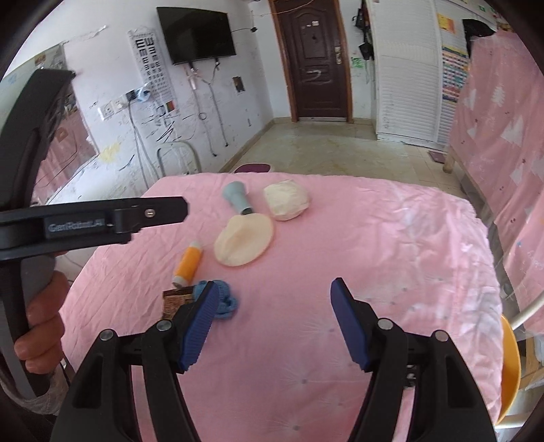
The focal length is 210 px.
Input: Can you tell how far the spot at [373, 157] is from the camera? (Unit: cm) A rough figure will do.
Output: 175 centimeters.
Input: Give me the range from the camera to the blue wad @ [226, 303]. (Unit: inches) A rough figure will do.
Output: 6 inches.
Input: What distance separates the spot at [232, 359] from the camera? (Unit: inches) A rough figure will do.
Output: 5 inches.
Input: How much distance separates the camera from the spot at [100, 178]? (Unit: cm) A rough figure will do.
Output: 80 centimeters.
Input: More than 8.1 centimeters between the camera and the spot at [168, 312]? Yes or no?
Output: Yes.
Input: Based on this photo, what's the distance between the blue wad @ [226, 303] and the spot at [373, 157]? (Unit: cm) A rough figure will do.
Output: 203 centimeters.
